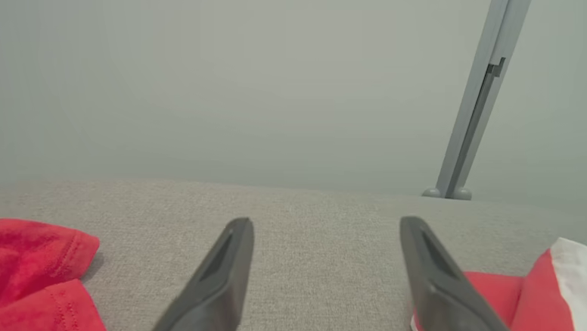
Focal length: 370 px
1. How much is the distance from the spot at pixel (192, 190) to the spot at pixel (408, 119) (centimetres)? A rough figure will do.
43 centimetres.
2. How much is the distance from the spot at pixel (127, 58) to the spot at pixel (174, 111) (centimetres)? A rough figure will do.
11 centimetres.
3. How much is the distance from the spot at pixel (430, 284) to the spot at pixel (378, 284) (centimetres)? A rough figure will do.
20 centimetres.
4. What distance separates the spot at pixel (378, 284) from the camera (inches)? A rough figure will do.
11 inches.
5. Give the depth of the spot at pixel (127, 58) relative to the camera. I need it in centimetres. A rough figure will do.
64 centimetres.
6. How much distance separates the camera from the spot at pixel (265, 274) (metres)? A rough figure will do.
0.27 metres.
